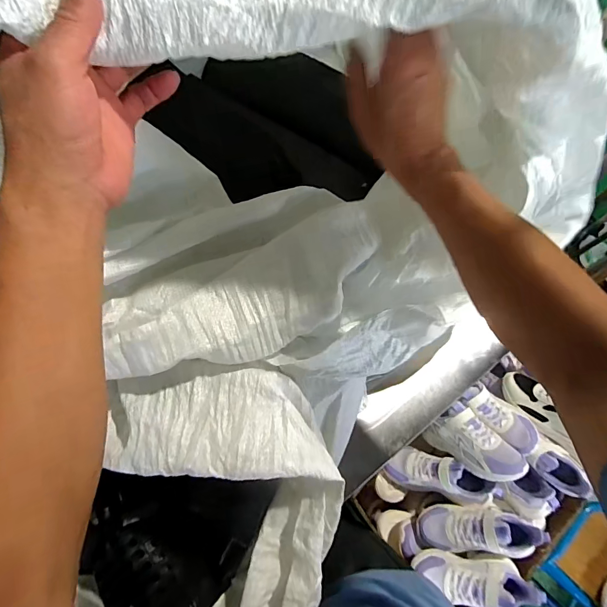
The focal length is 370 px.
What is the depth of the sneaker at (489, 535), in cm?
79.6
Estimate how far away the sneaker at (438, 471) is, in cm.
86.0
